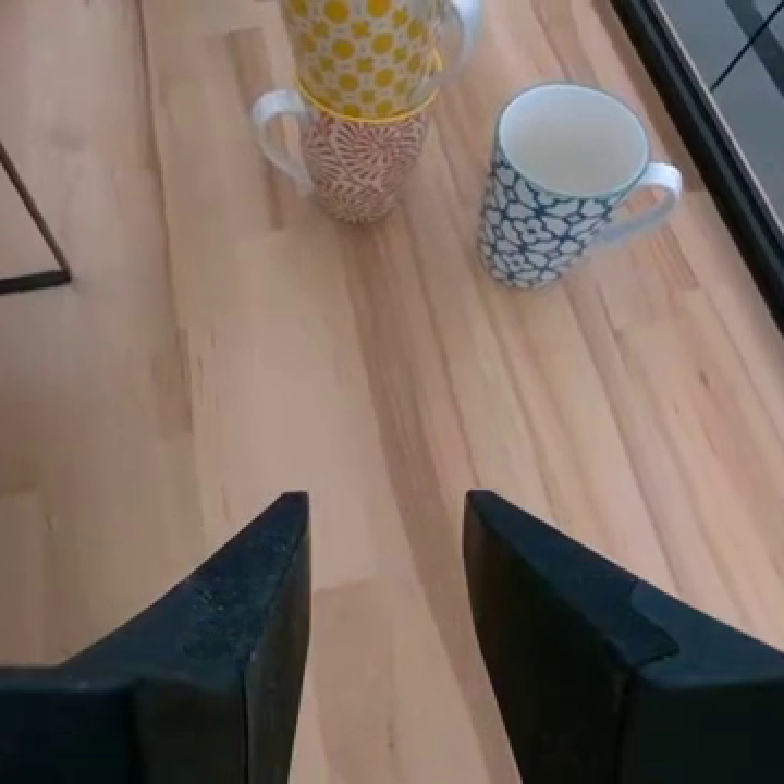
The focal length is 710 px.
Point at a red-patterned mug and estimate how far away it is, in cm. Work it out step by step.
Pixel: (360, 153)
Endpoints: (262, 151), (414, 161)
Size in the image = sqrt((414 - 262)^2 + (161 - 151)^2) = 152 px
Physical size: about 9.5 cm
Distance = focal length * physical size / size in the image = 710 * 9.5 / 152 = 44.4 cm
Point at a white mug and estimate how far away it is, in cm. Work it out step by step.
Pixel: (573, 164)
Endpoints: (519, 96), (596, 245)
Size in the image = sqrt((596 - 519)^2 + (245 - 96)^2) = 168 px
Physical size: about 9.7 cm
Distance = focal length * physical size / size in the image = 710 * 9.7 / 168 = 41.0 cm
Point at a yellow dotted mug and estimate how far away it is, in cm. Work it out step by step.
Pixel: (364, 42)
Endpoints: (297, 59), (467, 59)
Size in the image = 467 - 297 = 170 px
Physical size: about 9.0 cm
Distance = focal length * physical size / size in the image = 710 * 9.0 / 170 = 37.6 cm
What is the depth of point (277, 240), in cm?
49.1
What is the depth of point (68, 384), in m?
0.44
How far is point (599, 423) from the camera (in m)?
0.44
